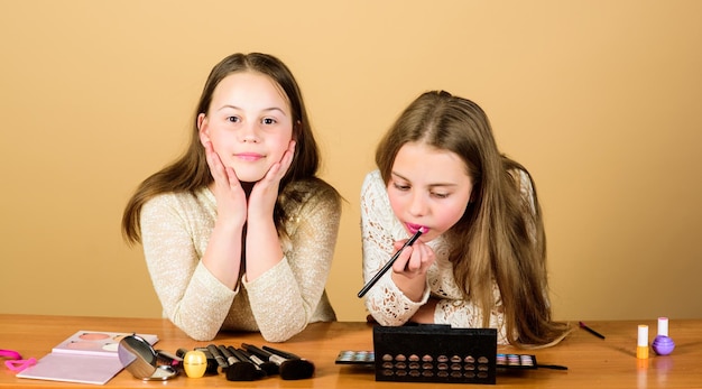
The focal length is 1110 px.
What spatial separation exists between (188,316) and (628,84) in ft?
6.52

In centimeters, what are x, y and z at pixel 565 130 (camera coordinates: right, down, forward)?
(72, -21, 371)

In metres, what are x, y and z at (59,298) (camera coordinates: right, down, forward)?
(-1.06, 0.38, 4.04)

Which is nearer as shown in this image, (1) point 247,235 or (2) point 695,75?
(1) point 247,235

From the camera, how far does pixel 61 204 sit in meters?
3.93

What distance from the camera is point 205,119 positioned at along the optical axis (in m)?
2.39

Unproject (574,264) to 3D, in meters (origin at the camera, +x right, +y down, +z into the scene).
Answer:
(0.77, 0.24, 3.83)

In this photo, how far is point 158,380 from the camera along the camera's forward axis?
6.66ft

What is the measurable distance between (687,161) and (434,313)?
168 cm

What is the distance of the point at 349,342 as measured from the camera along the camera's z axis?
2.30 meters

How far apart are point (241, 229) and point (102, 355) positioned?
15.3 inches

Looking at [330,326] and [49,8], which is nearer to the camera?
[330,326]

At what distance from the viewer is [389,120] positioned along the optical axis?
374 centimetres

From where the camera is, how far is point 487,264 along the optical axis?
2.28 meters

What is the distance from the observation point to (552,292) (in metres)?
3.74

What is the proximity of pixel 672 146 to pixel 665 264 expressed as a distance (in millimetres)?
418

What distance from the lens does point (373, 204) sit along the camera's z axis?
8.00ft

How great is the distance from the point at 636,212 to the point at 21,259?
2.18 m

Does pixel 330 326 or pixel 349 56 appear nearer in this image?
pixel 330 326

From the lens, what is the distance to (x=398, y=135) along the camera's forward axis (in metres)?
2.26

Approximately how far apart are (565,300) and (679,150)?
2.10ft
